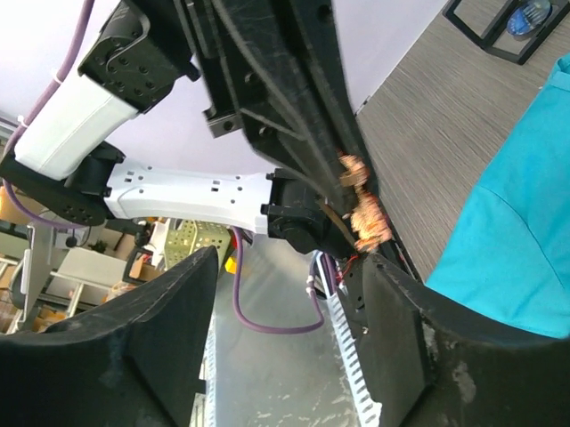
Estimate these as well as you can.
Going by depth from the camera, is the spot at (367, 52) the nearer one relative to the spot at (44, 319)? Yes or no? Answer: Yes
Is it the spot at (479, 250) or the spot at (430, 112) that's farther from the camera? Answer: The spot at (430, 112)
Given the spot at (522, 187) and the spot at (468, 59), return the one farther from the camera. Answer: The spot at (468, 59)
Can you tell how far the spot at (248, 98) is from the camera? Answer: ~19.5 cm
distance from the spot at (468, 59) to the spot at (44, 319)? Answer: ~424.4 cm
